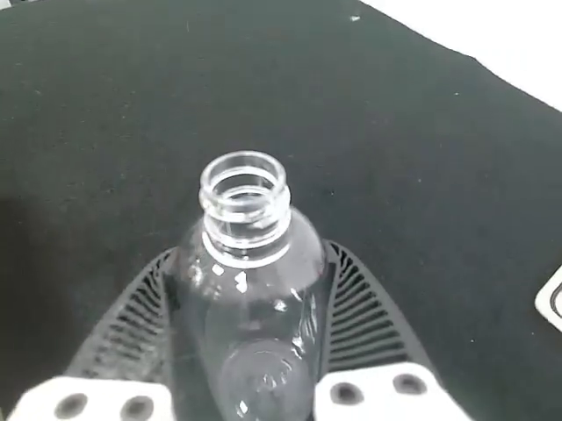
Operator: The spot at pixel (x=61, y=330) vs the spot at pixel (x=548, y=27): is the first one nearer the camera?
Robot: yes
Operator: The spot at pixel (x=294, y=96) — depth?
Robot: Around 0.329 m.
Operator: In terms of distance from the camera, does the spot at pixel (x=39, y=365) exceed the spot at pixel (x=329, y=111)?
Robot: no
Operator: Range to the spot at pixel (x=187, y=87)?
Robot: Estimated at 0.334 m.
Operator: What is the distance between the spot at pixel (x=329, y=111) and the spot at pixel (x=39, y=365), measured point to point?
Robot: Around 0.251 m, point to point.
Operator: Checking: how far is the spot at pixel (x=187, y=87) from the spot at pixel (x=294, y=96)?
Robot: ~0.090 m
